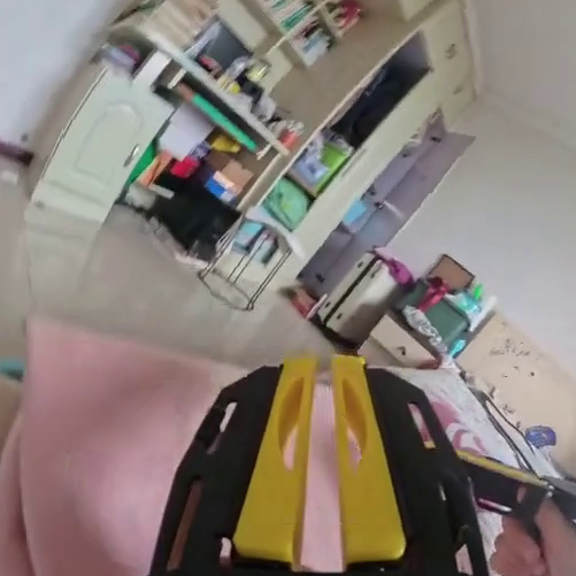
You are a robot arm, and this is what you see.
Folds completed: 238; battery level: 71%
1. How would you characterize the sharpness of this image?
The image is rather soft and blurry, with little fine detail visible.
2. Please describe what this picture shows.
The picture shows a tilted view of a cluttered room with pale cabinets and shelves, a stool and a suitcase, with a yellow and black gripper above pink fabric in the foreground.
3. Q: distance between the spot at (473, 166) and the spot at (268, 138), in m? Number only.
2.43
4. Is the spot at (259, 250) in excess of 1.4 metres from the lens? True or false?
True
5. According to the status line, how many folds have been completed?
A total of 238 folds have been completed.
6. Give me the depth of the spot at (268, 138). In m, please. Number only.
2.31
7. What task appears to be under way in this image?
The gripper appears to be held open over a pink fabric, possibly in order to handle it.
